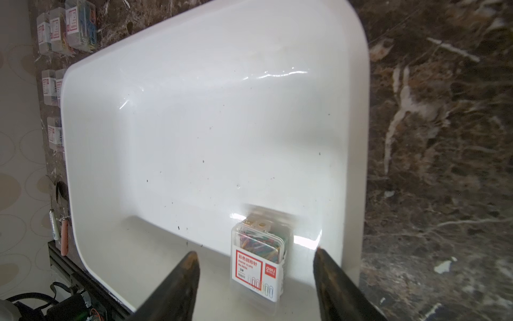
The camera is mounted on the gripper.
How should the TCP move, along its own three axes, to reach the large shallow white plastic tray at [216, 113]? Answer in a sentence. Move 4.4 cm to the left, 4.3 cm up and 13.2 cm forward.
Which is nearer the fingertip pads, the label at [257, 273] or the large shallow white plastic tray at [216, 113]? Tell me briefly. The label is nearer.
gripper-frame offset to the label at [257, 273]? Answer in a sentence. It's 0.1 cm to the right, 6.9 cm down and 3.9 cm forward.
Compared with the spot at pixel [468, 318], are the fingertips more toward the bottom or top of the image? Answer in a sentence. The fingertips are nearer the top of the image than the spot at pixel [468, 318].
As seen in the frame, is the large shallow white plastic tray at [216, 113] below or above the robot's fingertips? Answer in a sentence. The large shallow white plastic tray at [216, 113] appears above the robot's fingertips in the frame.
